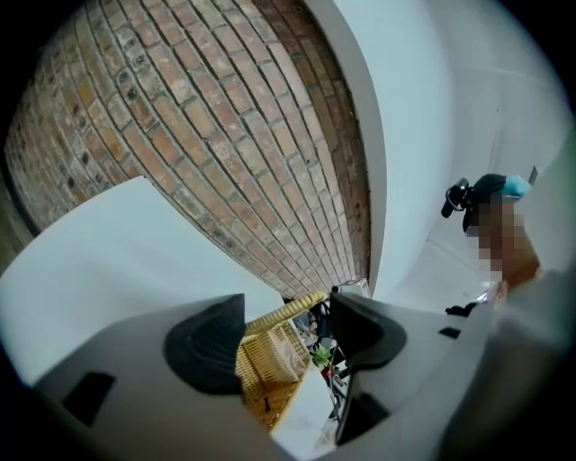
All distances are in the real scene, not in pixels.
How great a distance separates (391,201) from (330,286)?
0.769 meters

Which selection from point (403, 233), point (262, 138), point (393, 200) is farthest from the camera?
point (403, 233)

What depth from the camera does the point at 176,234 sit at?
28.7 cm

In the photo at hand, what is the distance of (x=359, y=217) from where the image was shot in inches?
28.12

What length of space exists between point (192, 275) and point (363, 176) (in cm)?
74.4

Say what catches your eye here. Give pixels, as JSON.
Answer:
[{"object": "box", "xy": [270, 359]}]

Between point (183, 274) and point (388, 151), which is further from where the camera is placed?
point (388, 151)

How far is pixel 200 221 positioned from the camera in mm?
382

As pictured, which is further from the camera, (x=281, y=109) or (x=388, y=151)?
(x=388, y=151)

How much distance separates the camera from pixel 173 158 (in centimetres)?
26.8

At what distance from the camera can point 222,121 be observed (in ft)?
0.909

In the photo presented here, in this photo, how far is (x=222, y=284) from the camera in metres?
0.356

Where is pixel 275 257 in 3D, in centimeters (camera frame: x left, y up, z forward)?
(5.6, -12.2, 59.1)

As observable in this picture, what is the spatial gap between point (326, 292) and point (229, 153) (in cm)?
110.2

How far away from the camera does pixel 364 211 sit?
2.311 feet

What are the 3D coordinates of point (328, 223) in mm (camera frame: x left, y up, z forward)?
(-192, 28, 631)

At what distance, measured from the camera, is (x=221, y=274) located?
380 millimetres

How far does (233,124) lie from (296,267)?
25.60 inches
